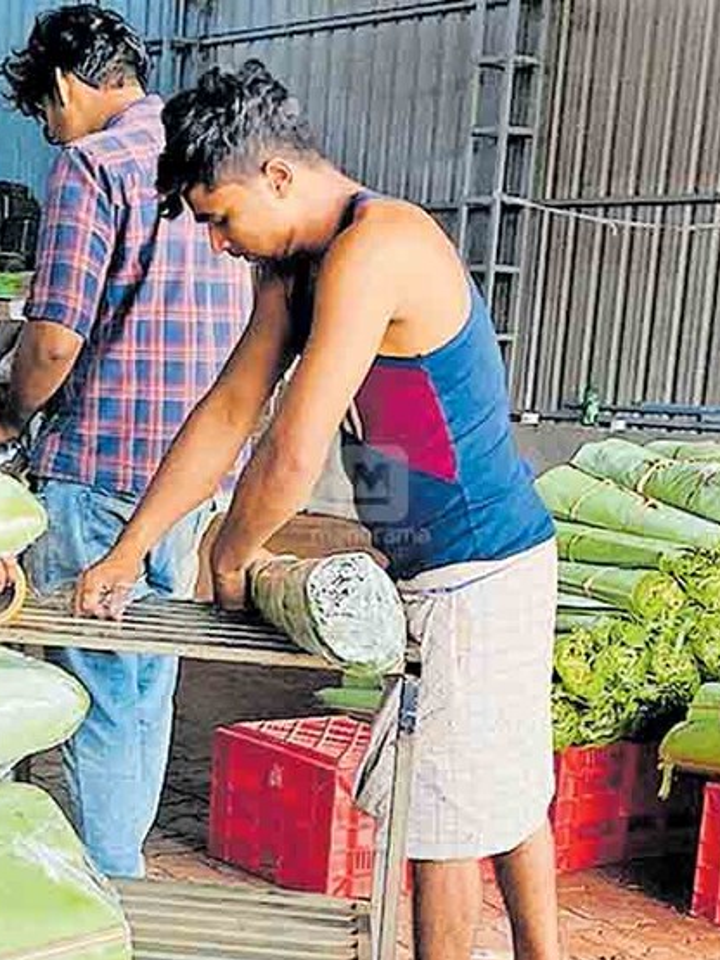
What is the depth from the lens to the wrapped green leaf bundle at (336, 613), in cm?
180.2
